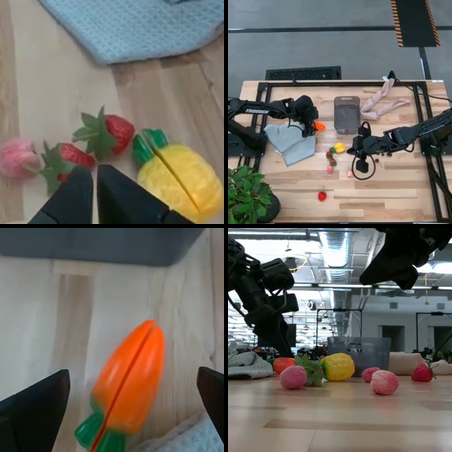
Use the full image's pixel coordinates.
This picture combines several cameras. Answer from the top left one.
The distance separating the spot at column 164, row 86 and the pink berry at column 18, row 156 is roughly five inches.
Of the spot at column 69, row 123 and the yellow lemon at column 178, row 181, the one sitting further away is the spot at column 69, row 123.
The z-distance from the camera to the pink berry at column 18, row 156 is ten inches.
